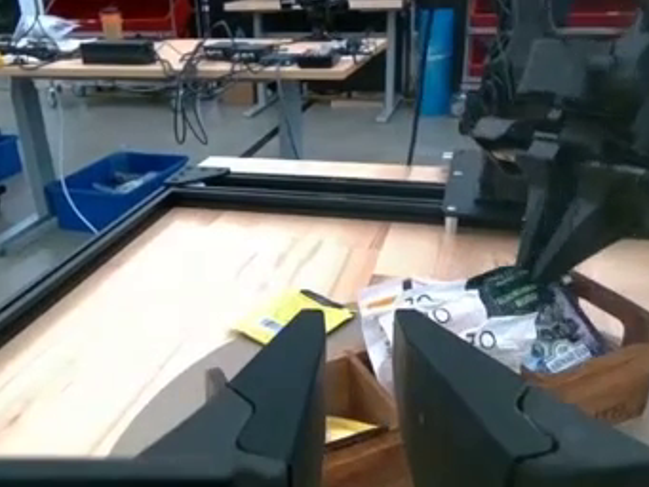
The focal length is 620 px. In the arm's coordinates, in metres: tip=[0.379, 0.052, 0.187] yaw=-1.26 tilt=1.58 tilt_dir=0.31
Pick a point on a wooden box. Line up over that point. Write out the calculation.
Wooden box: pixel (366, 474)
Going straight down, the gripper lands: below the picture
Error right in the picture ≈ 0.016 m
Error up in the picture ≈ 0.142 m
Picture right, in the arm's axes = (cos(yaw), sin(yaw)) = (cos(-1.26), sin(-1.26)) = (0.306, -0.952)
Picture up, in the arm's axes = (-sin(yaw), cos(yaw)) = (0.952, 0.306)
Move = error right * picture right + error up * picture up = 0.016 * (0.306, -0.952) + 0.142 * (0.952, 0.306) = (0.140, 0.028) m
New position = tip + move = (0.379, 0.052) + (0.140, 0.028) = (0.519, 0.080) m
Length of the move = sqrt(0.140^2 + 0.028^2) = 0.143 m
Lined up before the move (within 0.02 m)? 0.143 >= 0.02, so no
